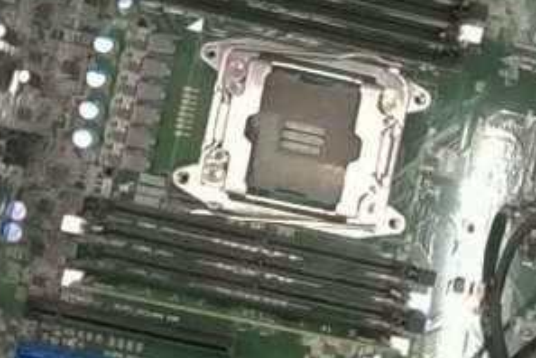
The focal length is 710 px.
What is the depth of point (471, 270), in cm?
31.8
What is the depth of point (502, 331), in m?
0.311
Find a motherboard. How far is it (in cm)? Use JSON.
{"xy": [239, 158], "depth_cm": 30.8}
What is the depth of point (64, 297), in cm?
31.0
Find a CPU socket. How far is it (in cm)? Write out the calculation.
Pixel: (302, 134)
Edges: (208, 121), (397, 153)
Size in pixels = sqrt((397 - 208)^2 + (153 - 121)^2) = 192 px
True size: about 8.4 cm
Depth = focal length * true size / size in pixels = 710 * 8.4 / 192 = 31.1 cm
